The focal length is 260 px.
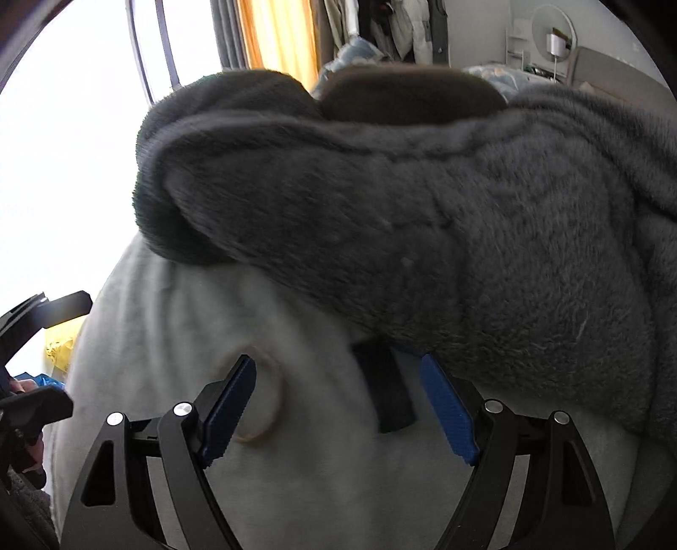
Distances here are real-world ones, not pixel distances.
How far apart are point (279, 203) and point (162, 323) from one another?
142mm

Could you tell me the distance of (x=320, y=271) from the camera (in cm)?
11.9

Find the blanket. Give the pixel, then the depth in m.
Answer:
(423, 212), 0.110 m

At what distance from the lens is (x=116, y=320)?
173 mm

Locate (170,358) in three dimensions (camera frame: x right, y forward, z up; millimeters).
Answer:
(-117, 150, -51)

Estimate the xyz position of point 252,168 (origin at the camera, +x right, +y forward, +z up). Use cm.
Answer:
(-4.3, 11.7, 5.9)

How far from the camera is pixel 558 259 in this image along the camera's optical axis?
0.288 feet

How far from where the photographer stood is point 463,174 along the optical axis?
0.133m

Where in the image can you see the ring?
[271, 402]

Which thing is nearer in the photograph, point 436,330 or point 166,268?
point 436,330

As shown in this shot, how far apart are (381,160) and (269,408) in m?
0.151

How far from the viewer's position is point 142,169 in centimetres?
12.8

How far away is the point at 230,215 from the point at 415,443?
149 mm

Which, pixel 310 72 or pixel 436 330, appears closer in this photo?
pixel 436 330

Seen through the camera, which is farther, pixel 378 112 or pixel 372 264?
pixel 378 112

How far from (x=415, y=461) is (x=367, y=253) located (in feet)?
0.345

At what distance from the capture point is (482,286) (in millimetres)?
100

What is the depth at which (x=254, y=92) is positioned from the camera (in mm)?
186

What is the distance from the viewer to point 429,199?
113 mm
